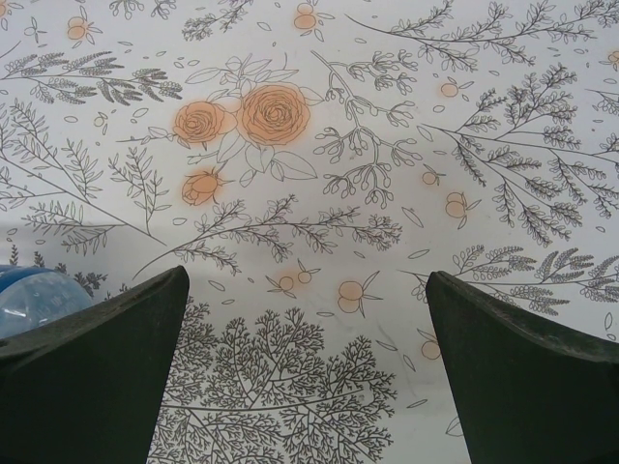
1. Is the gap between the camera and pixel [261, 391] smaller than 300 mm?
yes
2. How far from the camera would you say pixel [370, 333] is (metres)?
That's 0.172 m.
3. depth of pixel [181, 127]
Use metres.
It's roughly 0.208 m from the lens.
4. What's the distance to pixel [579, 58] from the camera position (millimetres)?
About 212 mm from the camera.
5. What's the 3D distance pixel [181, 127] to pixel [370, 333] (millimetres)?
I'd say 147 mm.
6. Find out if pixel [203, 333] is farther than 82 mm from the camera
yes
